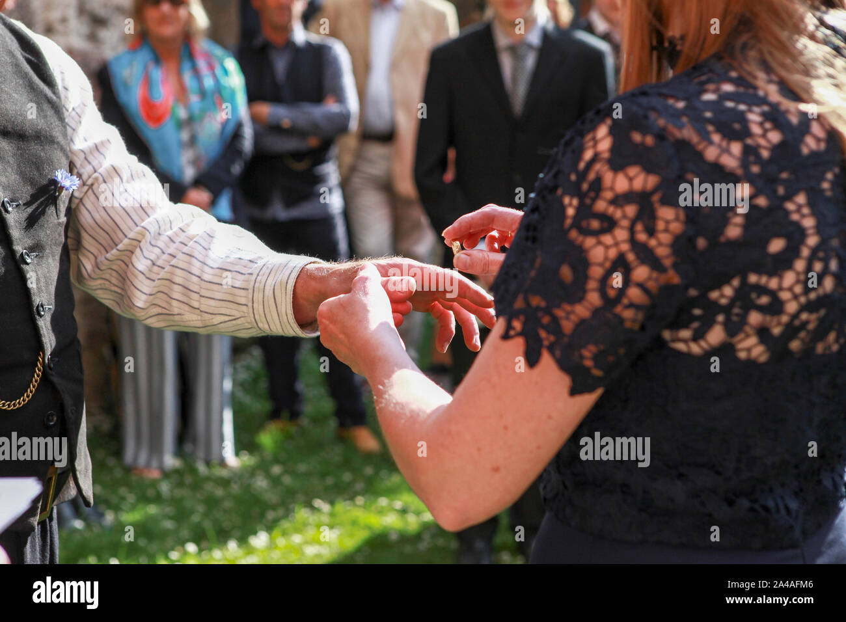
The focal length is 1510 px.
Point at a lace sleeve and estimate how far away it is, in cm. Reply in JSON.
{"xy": [600, 249], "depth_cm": 159.9}
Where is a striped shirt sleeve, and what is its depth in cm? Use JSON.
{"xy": [161, 238], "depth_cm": 200.0}
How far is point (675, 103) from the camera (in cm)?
161.4
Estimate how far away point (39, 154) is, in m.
1.882
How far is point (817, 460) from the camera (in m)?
1.701
